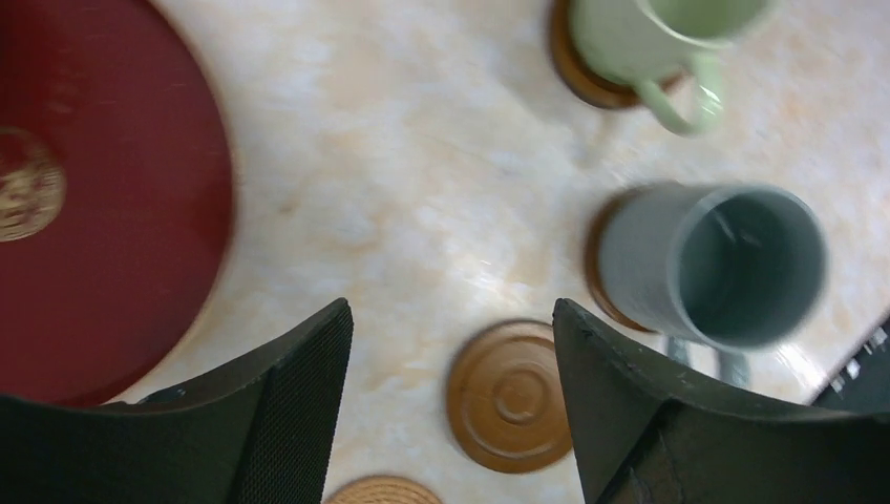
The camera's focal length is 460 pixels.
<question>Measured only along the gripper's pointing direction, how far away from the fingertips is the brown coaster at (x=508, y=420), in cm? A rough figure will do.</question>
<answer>approx. 3 cm</answer>
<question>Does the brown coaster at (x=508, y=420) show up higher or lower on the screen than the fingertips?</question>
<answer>lower</answer>
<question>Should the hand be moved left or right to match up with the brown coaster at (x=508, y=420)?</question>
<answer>right</answer>
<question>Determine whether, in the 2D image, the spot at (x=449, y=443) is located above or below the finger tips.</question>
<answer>below</answer>
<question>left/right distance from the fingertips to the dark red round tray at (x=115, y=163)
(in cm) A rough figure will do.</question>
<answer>left by 21 cm</answer>
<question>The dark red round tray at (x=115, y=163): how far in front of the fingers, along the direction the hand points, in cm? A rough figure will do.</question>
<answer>approx. 14 cm</answer>
